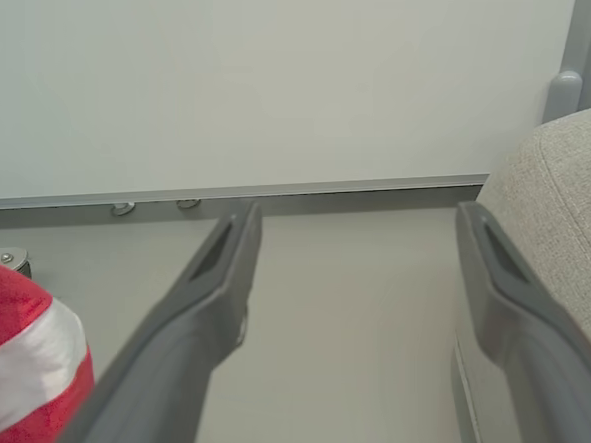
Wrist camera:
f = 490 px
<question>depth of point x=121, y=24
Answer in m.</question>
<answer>0.571 m</answer>
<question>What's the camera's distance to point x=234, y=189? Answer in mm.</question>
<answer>735 mm</answer>
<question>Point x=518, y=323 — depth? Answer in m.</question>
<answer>0.076 m</answer>
